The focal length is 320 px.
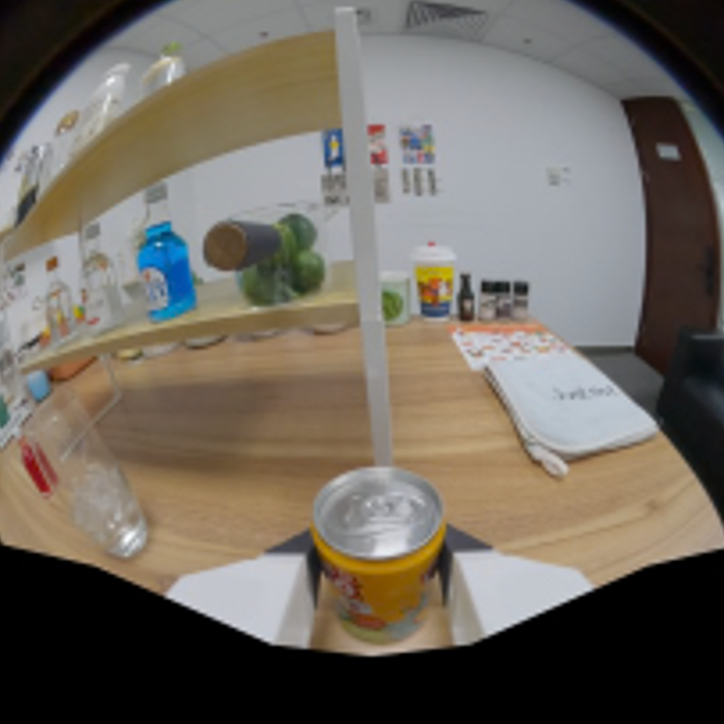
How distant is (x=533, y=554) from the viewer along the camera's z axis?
0.160m

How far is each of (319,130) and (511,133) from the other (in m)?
2.035

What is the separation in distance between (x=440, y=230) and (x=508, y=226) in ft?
1.548

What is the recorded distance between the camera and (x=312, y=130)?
0.867 feet

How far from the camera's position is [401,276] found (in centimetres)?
59.1

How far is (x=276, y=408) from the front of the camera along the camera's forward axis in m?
0.371

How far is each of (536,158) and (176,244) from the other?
2.288 metres

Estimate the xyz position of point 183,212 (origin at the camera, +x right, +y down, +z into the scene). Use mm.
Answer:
(-1189, -1012, 1643)

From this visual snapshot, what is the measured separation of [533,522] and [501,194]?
206.5cm

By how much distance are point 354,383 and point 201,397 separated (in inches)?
8.93

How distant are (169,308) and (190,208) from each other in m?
2.145

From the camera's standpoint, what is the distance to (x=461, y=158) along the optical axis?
1586mm

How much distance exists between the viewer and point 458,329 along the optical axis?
566mm

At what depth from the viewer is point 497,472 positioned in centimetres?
24.0

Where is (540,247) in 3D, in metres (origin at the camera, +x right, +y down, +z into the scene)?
(1.215, -0.804, 1.787)

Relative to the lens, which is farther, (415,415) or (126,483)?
(415,415)

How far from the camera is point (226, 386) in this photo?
1.428ft

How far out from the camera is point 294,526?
21.0 cm

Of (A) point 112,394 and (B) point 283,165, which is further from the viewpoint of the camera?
(B) point 283,165

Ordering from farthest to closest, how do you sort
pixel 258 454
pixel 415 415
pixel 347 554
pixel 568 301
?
1. pixel 568 301
2. pixel 415 415
3. pixel 258 454
4. pixel 347 554

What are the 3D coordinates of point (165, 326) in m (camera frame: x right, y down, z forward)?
(-0.123, -0.024, 0.166)

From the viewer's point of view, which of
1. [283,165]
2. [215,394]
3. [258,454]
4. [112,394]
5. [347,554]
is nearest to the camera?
[347,554]
